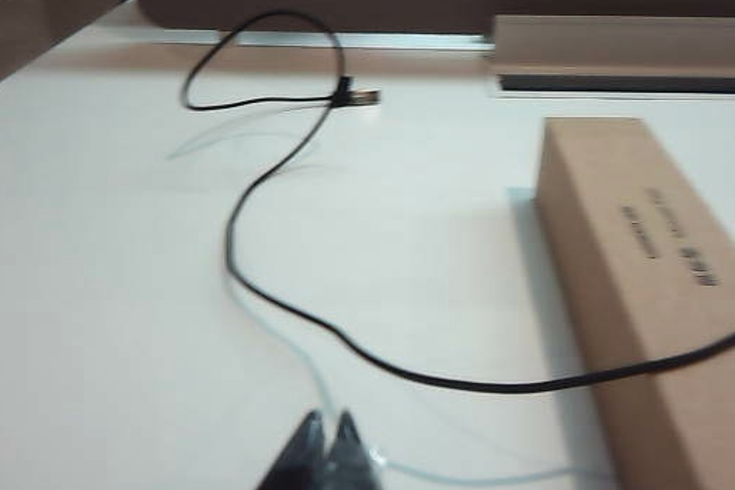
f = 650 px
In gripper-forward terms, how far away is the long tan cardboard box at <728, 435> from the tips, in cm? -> 8.1 cm
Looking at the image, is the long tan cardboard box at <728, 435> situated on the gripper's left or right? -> right
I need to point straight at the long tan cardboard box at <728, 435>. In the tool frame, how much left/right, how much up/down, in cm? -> right by 11.8 cm, then down by 9.7 cm
